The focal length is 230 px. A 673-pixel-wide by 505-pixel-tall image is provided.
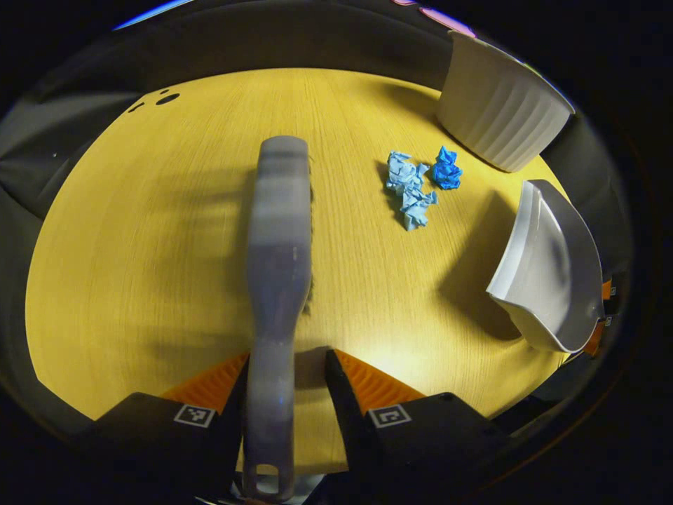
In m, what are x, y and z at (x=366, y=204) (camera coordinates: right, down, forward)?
(0.027, -0.046, 0.188)

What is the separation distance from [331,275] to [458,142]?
29.8 cm

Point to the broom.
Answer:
[277, 231]

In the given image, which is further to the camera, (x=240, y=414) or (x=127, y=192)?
(x=127, y=192)

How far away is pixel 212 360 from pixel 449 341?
0.182m

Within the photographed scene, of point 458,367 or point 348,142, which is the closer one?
point 458,367

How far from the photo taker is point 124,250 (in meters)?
0.133

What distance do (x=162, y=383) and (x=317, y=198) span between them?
214mm

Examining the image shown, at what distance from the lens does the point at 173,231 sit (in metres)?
0.151

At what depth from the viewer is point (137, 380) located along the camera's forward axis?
9.6 centimetres

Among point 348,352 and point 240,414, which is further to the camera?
point 348,352

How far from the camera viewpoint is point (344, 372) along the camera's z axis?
0.353 ft

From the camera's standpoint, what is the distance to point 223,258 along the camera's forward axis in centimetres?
15.0

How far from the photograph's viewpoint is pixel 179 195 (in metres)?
0.165

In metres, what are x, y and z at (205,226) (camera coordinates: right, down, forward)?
(-0.105, -0.025, 0.157)

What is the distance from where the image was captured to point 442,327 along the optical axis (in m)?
0.160

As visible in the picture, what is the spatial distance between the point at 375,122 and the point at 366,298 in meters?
0.243

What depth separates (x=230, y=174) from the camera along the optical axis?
18.2cm

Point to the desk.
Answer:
(139, 266)
